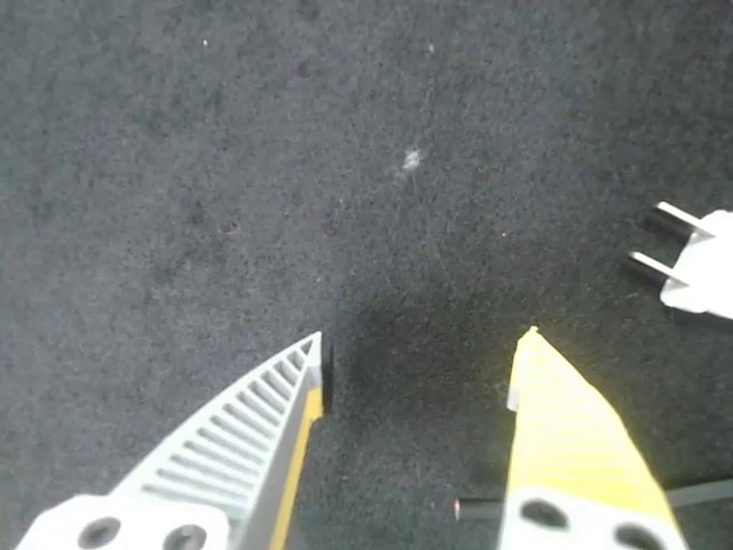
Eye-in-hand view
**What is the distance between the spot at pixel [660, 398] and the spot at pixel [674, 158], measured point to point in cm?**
They're about 5.9 centimetres apart.

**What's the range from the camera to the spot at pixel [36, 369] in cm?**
Approximately 14.4 centimetres.

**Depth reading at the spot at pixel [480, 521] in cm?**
It's about 13.8 centimetres away.

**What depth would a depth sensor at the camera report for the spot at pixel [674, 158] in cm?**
It's about 12.6 centimetres away.

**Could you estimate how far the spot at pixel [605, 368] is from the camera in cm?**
Approximately 13.2 centimetres.

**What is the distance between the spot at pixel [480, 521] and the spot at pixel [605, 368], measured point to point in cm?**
5.2 centimetres

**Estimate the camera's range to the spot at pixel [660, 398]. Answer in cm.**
That's 13.2 centimetres.

